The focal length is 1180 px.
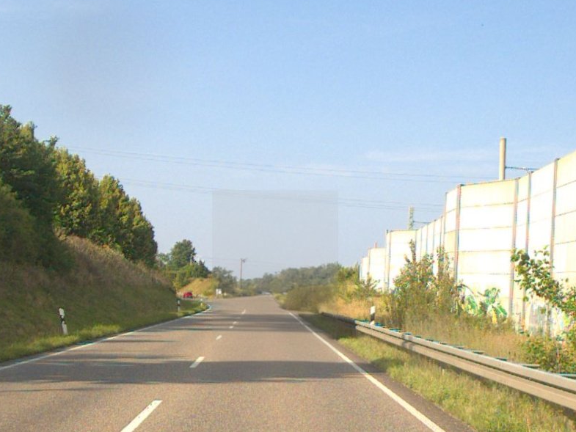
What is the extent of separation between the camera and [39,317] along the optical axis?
46883 millimetres

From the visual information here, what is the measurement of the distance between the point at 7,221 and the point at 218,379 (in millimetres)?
35548

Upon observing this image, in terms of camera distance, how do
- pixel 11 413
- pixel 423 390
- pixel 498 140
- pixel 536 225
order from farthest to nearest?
pixel 498 140 → pixel 536 225 → pixel 423 390 → pixel 11 413

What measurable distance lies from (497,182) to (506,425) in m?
41.9

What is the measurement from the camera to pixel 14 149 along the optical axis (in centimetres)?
6381

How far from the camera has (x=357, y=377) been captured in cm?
2252

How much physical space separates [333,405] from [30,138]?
176ft

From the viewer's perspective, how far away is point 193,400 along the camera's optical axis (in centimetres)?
1700

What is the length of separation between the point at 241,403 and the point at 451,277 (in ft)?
103

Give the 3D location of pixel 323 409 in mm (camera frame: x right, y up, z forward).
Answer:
(484, -2504, 15971)

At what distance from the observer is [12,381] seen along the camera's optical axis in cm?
2008

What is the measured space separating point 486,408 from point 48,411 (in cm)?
565

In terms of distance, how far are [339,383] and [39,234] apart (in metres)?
44.6

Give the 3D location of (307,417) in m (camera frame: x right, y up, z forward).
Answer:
(0.25, -2.43, 14.82)

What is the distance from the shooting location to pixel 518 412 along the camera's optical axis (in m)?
13.8

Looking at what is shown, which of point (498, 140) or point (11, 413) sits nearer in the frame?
point (11, 413)

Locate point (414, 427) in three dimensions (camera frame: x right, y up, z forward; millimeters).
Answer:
(1489, -2373, 13786)

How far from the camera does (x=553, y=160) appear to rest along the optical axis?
4446cm

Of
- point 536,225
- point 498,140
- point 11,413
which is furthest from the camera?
point 498,140

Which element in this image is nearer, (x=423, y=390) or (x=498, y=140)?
(x=423, y=390)

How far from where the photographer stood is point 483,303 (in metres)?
54.4

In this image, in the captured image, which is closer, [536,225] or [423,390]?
[423,390]

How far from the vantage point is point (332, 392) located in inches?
740
